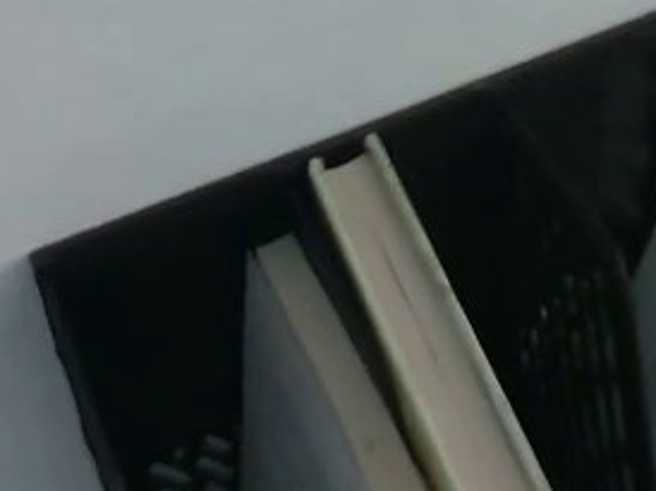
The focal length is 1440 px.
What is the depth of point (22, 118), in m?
0.41
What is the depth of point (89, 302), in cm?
46.1
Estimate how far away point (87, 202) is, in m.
0.44
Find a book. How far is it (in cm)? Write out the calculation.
Location: (480, 463)
Opposite edges: (402, 426), (497, 381)
Size in the image = sqrt((497 - 402)**2 + (426 - 381)**2) = 105 px
Physical size ~ 2.9 cm
Depth = focal length * physical size / size in the image = 1440 * 2.9 / 105 = 39.8 cm
